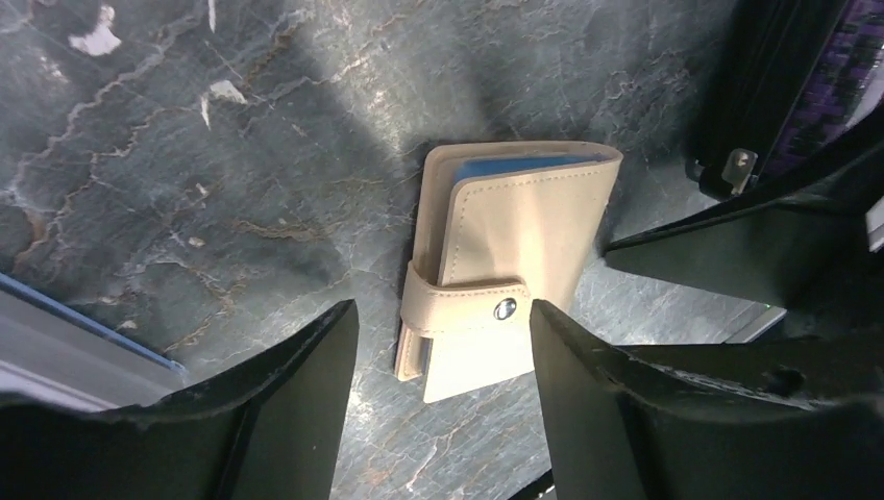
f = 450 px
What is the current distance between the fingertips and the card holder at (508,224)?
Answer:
Approximately 35 millimetres
